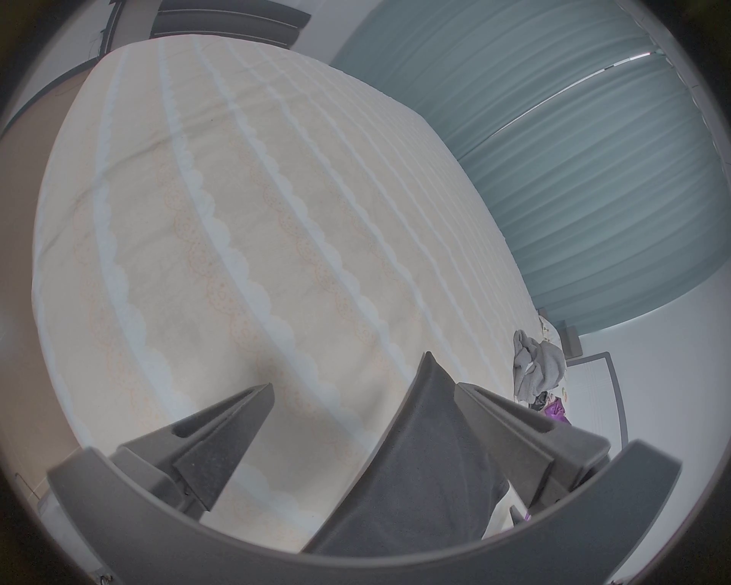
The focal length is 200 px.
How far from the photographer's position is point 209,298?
0.104 metres

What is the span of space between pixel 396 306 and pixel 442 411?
0.394 feet

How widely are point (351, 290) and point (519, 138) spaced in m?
1.576

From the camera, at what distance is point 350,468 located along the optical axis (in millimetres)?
117

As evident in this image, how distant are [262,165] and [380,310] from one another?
18.3 cm

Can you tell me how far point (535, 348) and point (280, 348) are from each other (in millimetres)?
626

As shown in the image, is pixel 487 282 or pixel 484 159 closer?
pixel 487 282

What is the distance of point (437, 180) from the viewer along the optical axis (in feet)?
1.532

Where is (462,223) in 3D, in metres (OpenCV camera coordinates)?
(0.250, -0.178, 0.461)

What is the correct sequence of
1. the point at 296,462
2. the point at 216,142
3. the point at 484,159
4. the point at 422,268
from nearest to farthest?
the point at 296,462, the point at 216,142, the point at 422,268, the point at 484,159

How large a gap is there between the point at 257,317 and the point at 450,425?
20.9cm

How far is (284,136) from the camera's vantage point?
0.611 feet

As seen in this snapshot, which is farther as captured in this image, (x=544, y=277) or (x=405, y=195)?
(x=544, y=277)

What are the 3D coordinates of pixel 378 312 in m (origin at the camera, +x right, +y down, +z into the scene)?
(0.013, 0.019, 0.186)

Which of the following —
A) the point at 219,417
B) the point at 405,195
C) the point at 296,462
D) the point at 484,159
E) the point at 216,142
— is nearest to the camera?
the point at 219,417

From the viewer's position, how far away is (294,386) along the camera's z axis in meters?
0.119

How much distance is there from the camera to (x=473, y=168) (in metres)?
1.141

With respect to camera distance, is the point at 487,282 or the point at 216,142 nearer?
the point at 216,142

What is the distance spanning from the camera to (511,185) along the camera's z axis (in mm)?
1046

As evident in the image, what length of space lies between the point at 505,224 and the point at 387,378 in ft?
5.029

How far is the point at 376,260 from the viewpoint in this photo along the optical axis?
20.9 centimetres

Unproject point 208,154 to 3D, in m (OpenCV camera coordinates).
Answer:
(-0.139, -0.123, 0.124)

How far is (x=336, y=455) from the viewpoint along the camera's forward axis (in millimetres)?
116
